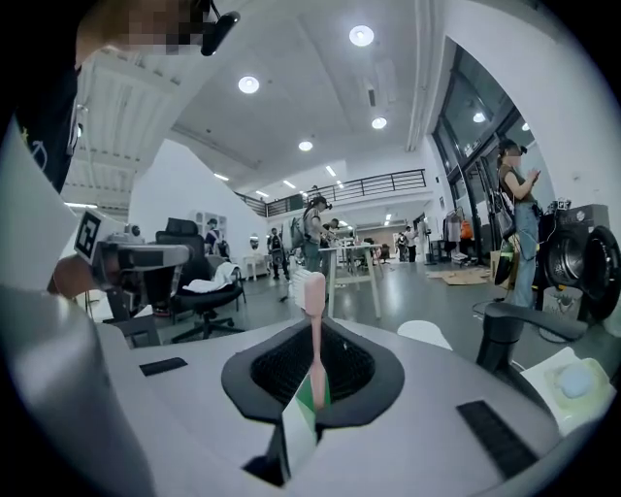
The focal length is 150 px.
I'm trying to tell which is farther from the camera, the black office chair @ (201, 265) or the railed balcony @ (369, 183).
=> I'd go with the railed balcony.
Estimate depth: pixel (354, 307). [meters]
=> 1.760 m or so.
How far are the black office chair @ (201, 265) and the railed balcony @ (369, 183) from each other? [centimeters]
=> Roughly 602.2 cm.
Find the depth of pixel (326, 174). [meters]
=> Depth: 6.423 m.
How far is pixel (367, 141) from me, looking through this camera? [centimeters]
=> I'd say 502.6 cm.
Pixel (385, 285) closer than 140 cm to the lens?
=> no
